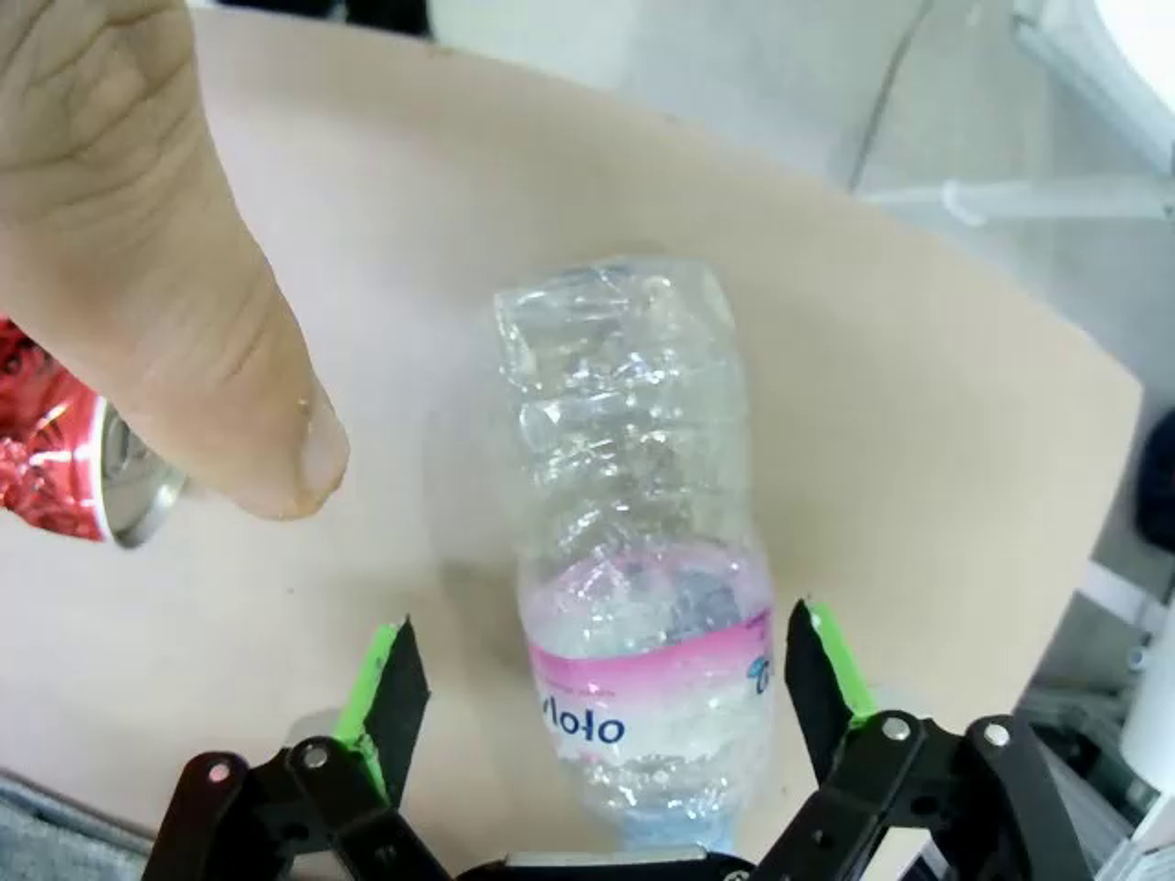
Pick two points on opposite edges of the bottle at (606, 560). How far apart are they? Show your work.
Real size ≈ 5.3 cm
Edge pixels: (517, 568), (762, 547)
Size in the image = sqrt((762 - 517)^2 + (568 - 547)^2) = 246 px
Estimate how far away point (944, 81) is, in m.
0.955
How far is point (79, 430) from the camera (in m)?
0.105
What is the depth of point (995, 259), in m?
1.043
